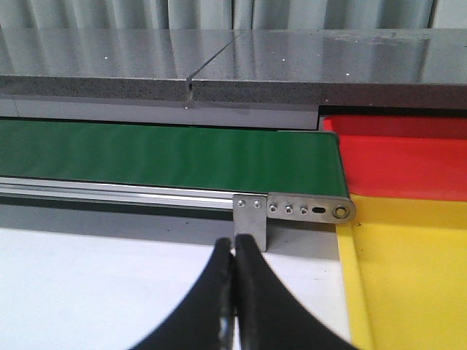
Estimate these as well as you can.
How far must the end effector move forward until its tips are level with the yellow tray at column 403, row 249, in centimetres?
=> 21.6 cm.
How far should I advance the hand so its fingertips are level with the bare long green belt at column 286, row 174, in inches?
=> 9.7 in.
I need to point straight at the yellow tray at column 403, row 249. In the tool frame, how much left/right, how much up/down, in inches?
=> 6.6 in right, 5.3 in down.
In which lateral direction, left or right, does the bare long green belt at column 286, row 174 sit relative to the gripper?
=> Right.
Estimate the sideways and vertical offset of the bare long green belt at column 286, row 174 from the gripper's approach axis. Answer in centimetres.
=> 5.2 cm right, 6.7 cm down.
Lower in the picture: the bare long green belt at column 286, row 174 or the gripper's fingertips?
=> The gripper's fingertips.
